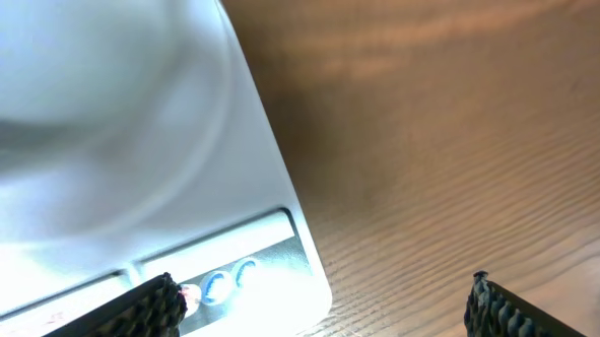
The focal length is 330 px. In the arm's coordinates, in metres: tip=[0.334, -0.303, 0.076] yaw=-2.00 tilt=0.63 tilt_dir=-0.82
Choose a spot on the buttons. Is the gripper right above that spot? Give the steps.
Buttons: at (228, 286)
Spot straight below the gripper: (289, 269)
Offset right in the picture ≈ -0.028 m
Offset up in the picture ≈ -0.007 m
Picture right, in the arm's axes = (cos(yaw), sin(yaw)) = (cos(-2.00), sin(-2.00)) = (-0.416, -0.909)
Picture up, in the arm's axes = (-sin(yaw), cos(yaw)) = (0.909, -0.416)
Move = offset right × picture right + offset up × picture up = -0.028 × (-0.416, -0.909) + (-0.007) × (0.909, -0.416) = (0.005, 0.028) m
New position = tip + move = (0.334, -0.303) + (0.005, 0.028) = (0.339, -0.275) m
Length of the move = √(0.005² + 0.028²) = 0.028 m
Lined up (within 0.02 m)? 0.028 ≥ 0.02, so no
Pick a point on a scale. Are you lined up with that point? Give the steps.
Scale: at (253, 193)
Spot straight below the gripper: (289, 269)
Offset right in the picture ≈ -0.018 m
Offset up in the picture ≈ 0.036 m
Picture right, in the arm's axes = (cos(yaw), sin(yaw)) = (cos(-2.00), sin(-2.00)) = (-0.416, -0.909)
Picture up, in the arm's axes = (-sin(yaw), cos(yaw)) = (0.909, -0.416)
Move = offset right × picture right + offset up × picture up = -0.018 × (-0.416, -0.909) + 0.036 × (0.909, -0.416) = (0.040, 0.001) m
New position = tip + move = (0.334, -0.303) + (0.040, 0.001) = (0.374, -0.302) m
Length of the move = √(0.040² + 0.001²) = 0.040 m
Lined up (within 0.02 m)? 0.040 ≥ 0.02, so no
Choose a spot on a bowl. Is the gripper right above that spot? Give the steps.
Bowl: at (82, 61)
Spot straight below the gripper: (289, 269)
Offset right in the picture ≈ -0.082 m
Offset up in the picture ≈ 0.080 m
Picture right, in the arm's axes = (cos(yaw), sin(yaw)) = (cos(-2.00), sin(-2.00)) = (-0.416, -0.909)
Picture up, in the arm's axes = (-sin(yaw), cos(yaw)) = (0.909, -0.416)
Move = offset right × picture right + offset up × picture up = -0.082 × (-0.416, -0.909) + 0.080 × (0.909, -0.416) = (0.107, 0.041) m
New position = tip + move = (0.334, -0.303) + (0.107, 0.041) = (0.441, -0.262) m
Length of the move = √(0.107² + 0.041²) = 0.115 m
Lined up (within 0.02 m)? 0.115 ≥ 0.02, so no
